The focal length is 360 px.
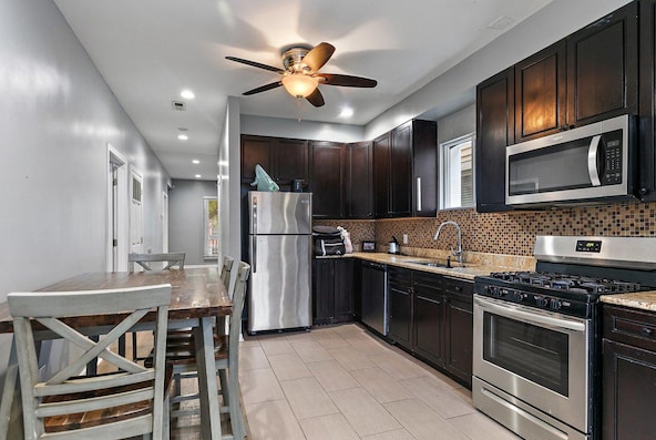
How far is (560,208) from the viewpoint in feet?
8.62

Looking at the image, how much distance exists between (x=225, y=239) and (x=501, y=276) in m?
3.12

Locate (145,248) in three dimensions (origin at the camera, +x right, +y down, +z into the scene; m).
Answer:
(-3.08, 0.49, 6.04)

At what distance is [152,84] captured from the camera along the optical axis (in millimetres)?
3745

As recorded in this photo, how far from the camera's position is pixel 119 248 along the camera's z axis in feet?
13.8

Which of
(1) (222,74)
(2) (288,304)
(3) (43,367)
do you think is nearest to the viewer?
(3) (43,367)

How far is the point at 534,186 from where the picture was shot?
2.44 metres

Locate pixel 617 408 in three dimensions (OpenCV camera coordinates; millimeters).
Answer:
(1334, 869, 1677)

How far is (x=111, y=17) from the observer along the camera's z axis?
2.55 metres

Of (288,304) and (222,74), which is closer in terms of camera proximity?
(222,74)

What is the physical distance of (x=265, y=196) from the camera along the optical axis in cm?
408

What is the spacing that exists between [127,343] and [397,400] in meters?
3.01

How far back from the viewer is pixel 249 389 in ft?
8.91

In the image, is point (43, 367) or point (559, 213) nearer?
point (43, 367)

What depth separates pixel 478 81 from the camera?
10.0ft

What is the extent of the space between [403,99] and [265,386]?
3344 millimetres

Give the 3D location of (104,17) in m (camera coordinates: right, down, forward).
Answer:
(-1.58, -1.43, 2.55)

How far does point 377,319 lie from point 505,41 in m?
2.86

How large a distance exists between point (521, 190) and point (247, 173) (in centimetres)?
314

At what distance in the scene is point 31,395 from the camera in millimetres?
1119

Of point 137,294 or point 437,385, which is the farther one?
point 437,385

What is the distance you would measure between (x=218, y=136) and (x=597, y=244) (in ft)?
17.5

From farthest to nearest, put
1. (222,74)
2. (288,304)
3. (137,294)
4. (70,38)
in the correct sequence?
1. (288,304)
2. (222,74)
3. (70,38)
4. (137,294)
